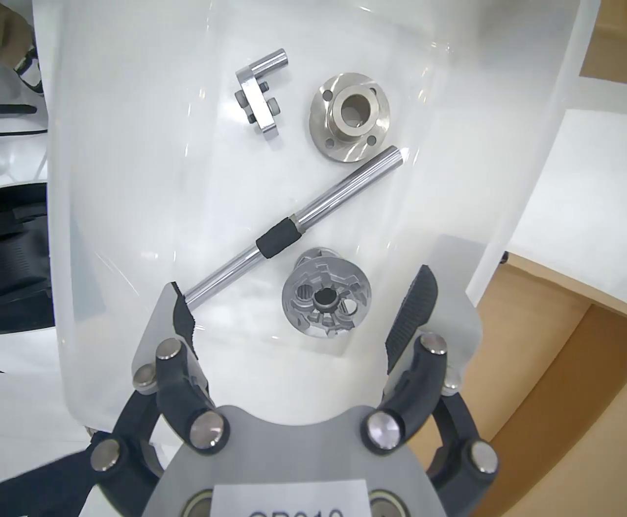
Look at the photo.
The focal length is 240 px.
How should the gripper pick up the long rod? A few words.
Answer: Grip across its middle
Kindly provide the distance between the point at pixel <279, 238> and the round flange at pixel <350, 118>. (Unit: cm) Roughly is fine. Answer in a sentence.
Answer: The estimated distance from the round flange at pixel <350, 118> to the point at pixel <279, 238> is 10 cm.
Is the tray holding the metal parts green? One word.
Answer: White
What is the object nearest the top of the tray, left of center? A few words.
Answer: Small metal bracket with a pin
